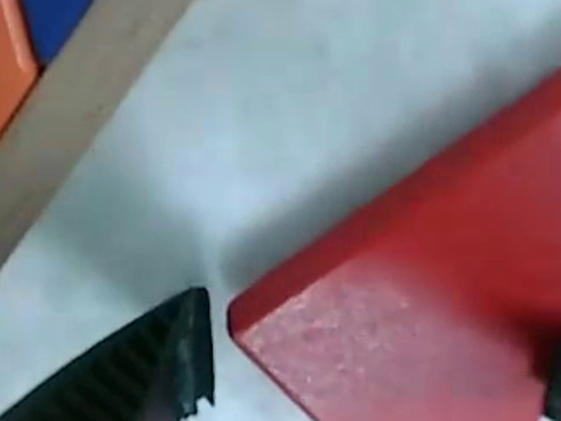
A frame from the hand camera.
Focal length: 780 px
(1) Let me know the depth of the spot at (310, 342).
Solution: About 10.9 cm from the camera.
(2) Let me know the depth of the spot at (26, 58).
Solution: About 9.5 cm from the camera.
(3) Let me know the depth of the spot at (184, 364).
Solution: About 10.8 cm from the camera.
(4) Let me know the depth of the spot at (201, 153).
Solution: About 10.7 cm from the camera.
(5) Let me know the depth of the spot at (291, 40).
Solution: About 10.1 cm from the camera.
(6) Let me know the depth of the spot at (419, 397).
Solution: About 11.5 cm from the camera.
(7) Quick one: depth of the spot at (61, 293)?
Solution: The spot at (61, 293) sits about 11.7 cm away.
